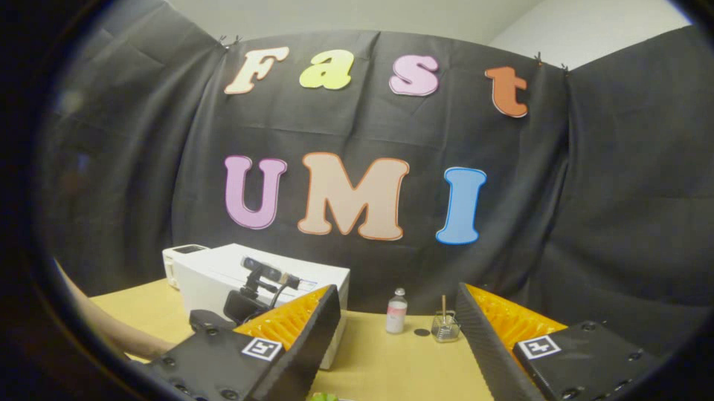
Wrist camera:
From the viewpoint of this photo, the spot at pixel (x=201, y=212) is 879 mm away.
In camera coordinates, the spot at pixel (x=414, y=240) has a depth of 779 mm.
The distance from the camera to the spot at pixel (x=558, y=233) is 649 mm.
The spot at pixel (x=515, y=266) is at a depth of 734 mm.
